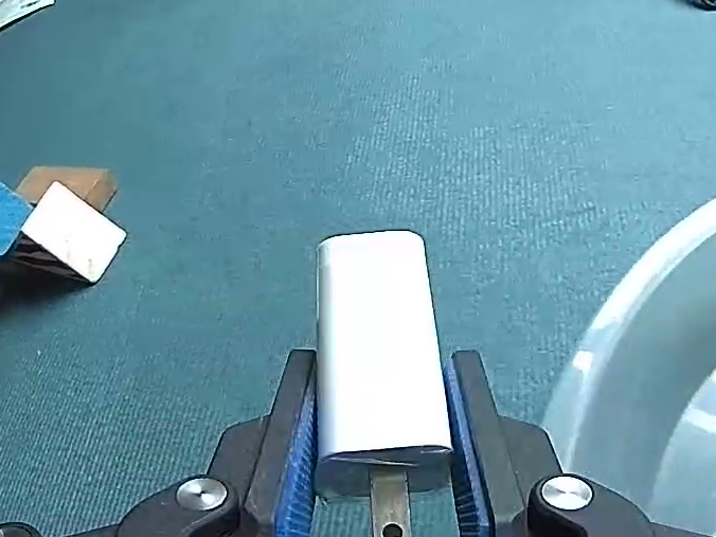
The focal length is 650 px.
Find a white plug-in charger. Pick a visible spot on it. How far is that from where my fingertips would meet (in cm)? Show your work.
Where the fingertips would meet: at (396, 380), depth ~ 12.9 cm
White plug-in charger: at (383, 432), depth ~ 9.4 cm
Ahead = object depth - fingertip depth = 9.4 - 12.9 = -3.5 cm
Right of the fingertips ~ -0.2 cm
Down from the fingertips ~ -0.2 cm
Total distance = sqrt(ahead**2 + right**2 + down**2) = sqrt((-3.5)**2 + (-0.2)**2 + (-0.2)**2) = 3.5 cm
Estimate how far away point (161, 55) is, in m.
0.401
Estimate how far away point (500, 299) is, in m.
0.212
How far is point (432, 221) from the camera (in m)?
0.243
